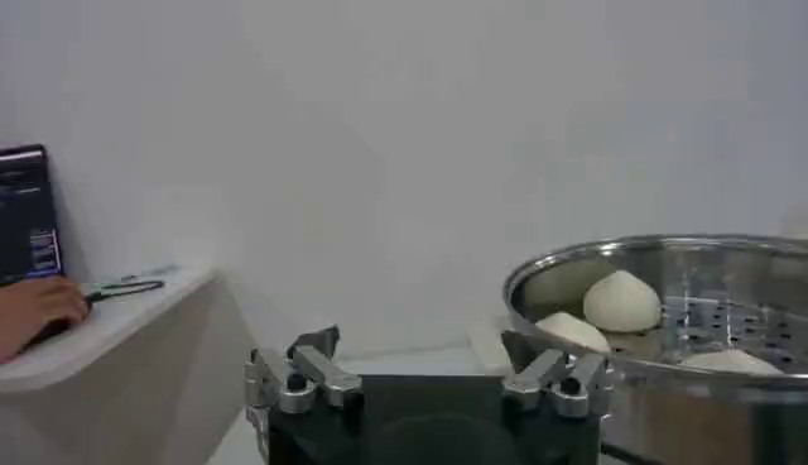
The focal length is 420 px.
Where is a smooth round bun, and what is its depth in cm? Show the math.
Location: (621, 301)
Opposite edges: (621, 271), (621, 331)
Apparent span = 331 - 271 = 60 px
Actual span ≈ 6.2 cm
Depth = focal length · actual span / apparent span = 420 · 6.2 / 60 = 43.4 cm
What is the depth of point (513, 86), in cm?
66.0
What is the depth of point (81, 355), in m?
0.457
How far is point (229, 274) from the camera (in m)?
0.776
